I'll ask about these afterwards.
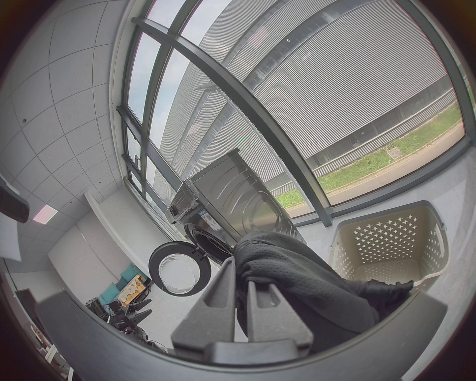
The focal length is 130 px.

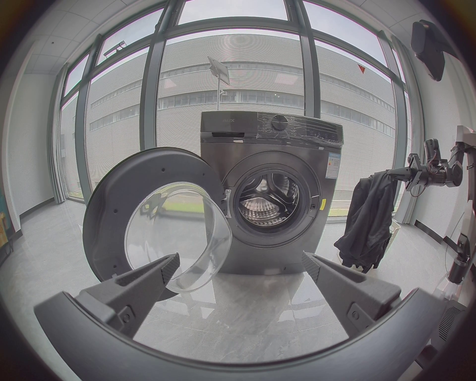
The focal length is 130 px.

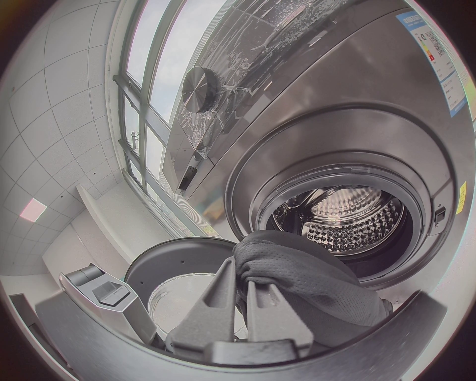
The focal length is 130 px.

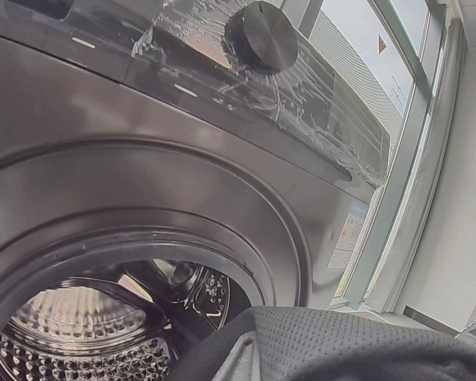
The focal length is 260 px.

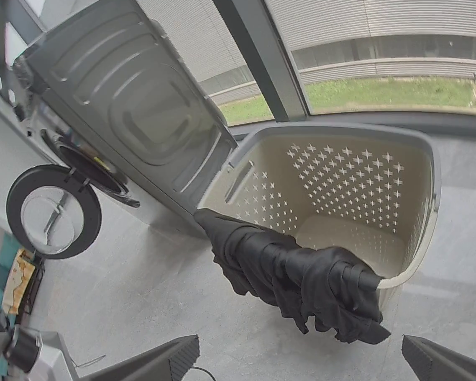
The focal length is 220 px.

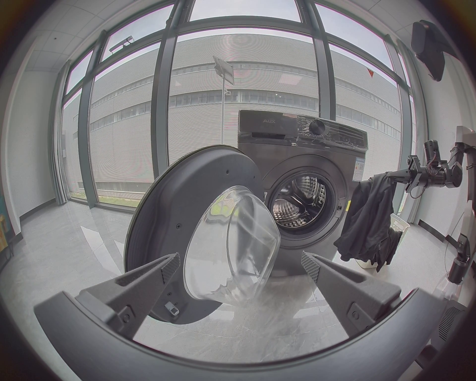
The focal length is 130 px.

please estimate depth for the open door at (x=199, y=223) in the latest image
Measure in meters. 0.198
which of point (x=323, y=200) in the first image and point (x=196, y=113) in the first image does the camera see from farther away point (x=196, y=113) in the first image
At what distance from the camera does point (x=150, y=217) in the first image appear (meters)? 3.547
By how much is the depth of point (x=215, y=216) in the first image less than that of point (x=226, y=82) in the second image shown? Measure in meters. 0.433
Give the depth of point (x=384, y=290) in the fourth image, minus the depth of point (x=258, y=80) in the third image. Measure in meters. 1.702
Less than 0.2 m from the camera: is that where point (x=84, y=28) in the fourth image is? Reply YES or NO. YES
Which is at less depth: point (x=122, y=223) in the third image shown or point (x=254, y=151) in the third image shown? point (x=254, y=151) in the third image shown
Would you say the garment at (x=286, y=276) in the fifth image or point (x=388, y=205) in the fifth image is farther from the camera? point (x=388, y=205) in the fifth image
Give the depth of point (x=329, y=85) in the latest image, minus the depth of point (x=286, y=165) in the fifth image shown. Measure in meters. 0.202
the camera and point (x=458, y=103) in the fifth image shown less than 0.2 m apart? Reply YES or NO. NO
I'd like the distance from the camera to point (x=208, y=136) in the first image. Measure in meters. 1.101
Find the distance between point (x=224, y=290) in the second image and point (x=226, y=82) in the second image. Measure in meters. 1.516
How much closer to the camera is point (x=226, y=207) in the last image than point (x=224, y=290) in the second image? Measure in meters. 0.332
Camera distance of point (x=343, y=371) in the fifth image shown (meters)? 0.356
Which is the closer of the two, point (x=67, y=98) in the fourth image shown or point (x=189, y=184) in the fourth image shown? point (x=67, y=98) in the fourth image shown
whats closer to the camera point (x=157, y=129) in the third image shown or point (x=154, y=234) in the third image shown point (x=157, y=129) in the third image shown
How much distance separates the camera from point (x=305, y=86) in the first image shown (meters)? 0.556
